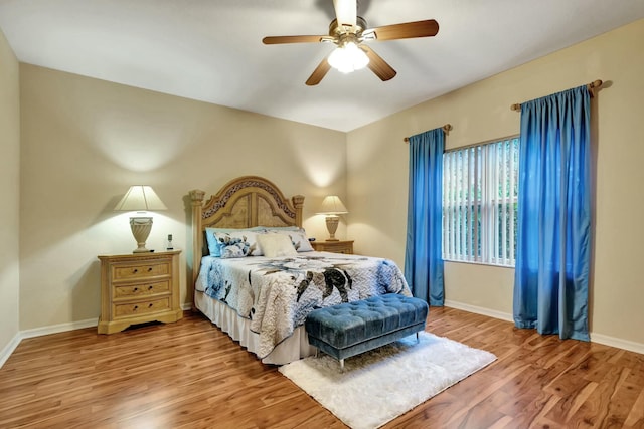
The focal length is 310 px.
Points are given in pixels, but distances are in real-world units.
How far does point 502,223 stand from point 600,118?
130cm

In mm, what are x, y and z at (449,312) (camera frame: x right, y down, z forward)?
(1534, 1188, 3758)

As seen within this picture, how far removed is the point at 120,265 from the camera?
3.21m

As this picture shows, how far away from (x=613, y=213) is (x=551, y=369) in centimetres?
149

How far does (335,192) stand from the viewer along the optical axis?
5.51 metres

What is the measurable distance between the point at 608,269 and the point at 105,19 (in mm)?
4704

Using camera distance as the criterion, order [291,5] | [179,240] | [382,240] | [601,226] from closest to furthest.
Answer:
[291,5], [601,226], [179,240], [382,240]

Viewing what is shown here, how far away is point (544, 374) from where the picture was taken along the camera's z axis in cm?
225

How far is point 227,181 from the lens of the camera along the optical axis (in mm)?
4344

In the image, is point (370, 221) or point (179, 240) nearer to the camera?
point (179, 240)

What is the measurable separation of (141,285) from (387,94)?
12.1 ft

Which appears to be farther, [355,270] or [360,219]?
[360,219]

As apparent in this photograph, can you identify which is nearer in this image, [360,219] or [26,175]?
[26,175]

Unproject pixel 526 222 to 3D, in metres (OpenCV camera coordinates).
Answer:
(2.11, 0.08, 3.21)

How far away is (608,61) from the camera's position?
276 centimetres

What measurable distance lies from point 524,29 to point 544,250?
2010 mm

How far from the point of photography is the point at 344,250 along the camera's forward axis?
4.97m

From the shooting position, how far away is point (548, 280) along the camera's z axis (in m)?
3.00

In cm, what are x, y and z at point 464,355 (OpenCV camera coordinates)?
(116, 115, 254)

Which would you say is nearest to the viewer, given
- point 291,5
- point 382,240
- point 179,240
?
point 291,5

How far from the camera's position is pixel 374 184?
5105mm

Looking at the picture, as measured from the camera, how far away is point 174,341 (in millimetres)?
2957

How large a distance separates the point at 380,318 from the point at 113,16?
3.12 meters
